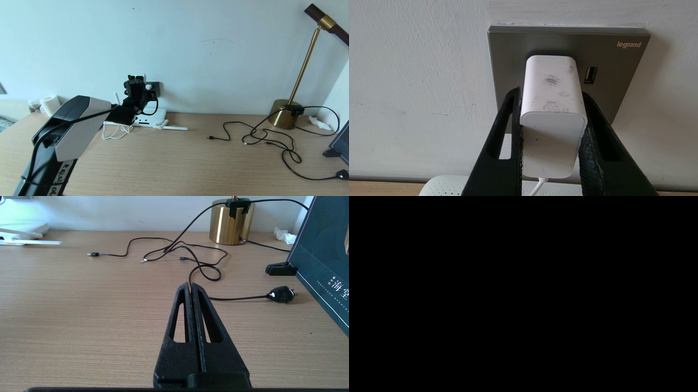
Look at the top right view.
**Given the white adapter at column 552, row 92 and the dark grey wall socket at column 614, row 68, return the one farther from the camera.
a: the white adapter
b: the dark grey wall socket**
b

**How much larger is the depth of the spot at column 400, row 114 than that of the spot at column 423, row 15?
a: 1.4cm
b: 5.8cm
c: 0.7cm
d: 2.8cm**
b

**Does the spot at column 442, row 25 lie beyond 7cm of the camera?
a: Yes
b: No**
a

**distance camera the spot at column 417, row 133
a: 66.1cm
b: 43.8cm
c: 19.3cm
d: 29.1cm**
c

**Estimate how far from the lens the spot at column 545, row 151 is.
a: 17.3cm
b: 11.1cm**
b

